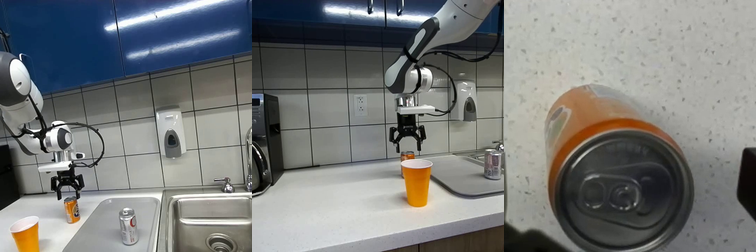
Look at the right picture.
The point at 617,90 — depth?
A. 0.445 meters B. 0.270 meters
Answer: B
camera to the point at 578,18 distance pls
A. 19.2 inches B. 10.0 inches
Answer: B
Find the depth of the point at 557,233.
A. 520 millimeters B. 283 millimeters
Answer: B
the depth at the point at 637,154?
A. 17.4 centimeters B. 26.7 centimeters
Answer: A
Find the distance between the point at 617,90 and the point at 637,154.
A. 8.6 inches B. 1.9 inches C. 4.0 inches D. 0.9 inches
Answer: C
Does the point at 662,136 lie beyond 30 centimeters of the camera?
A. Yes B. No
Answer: B
